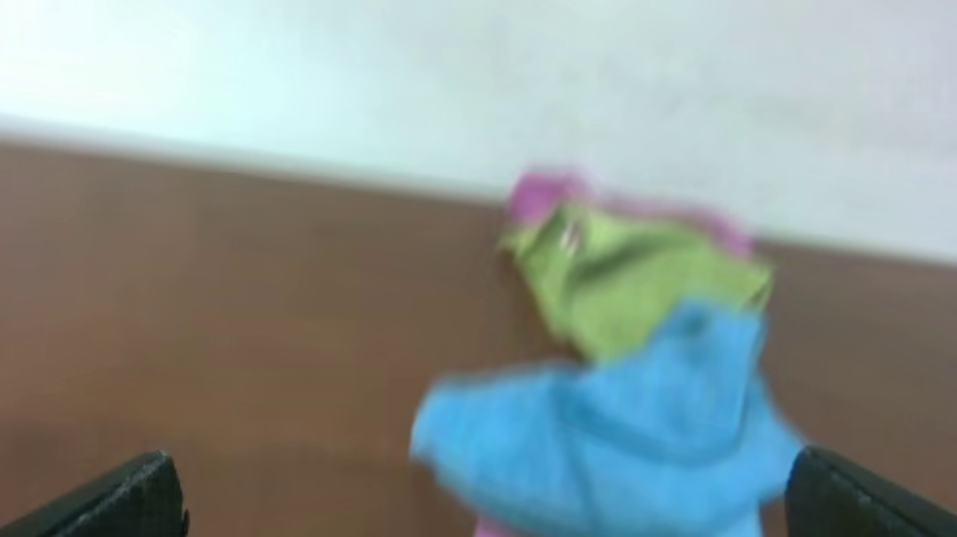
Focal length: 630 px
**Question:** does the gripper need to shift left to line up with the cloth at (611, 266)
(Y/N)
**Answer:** N

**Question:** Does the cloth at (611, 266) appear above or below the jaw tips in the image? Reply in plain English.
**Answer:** In the image, the cloth at (611, 266) is above the jaw tips.

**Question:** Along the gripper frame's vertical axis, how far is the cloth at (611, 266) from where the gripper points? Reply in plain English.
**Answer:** The gripper's vertical error to the cloth at (611, 266), expressed in its own frame, is 4.3 in down.

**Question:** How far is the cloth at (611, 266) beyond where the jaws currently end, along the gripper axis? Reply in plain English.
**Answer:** To be level with the cloth at (611, 266), the gripper must still advance 13.0 in.

